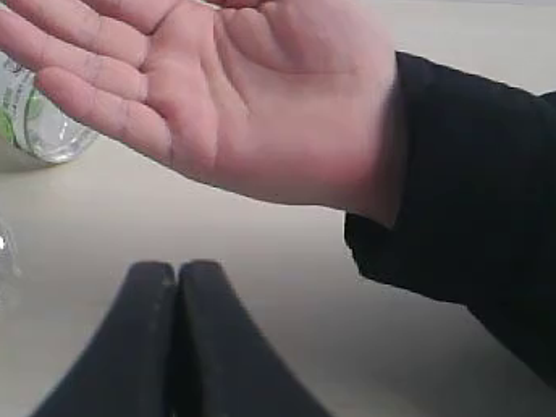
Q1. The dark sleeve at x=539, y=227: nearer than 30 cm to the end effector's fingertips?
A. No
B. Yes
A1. B. Yes

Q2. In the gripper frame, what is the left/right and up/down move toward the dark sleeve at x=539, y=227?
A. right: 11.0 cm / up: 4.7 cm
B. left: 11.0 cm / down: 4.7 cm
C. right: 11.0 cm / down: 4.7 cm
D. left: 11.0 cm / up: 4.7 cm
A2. C. right: 11.0 cm / down: 4.7 cm

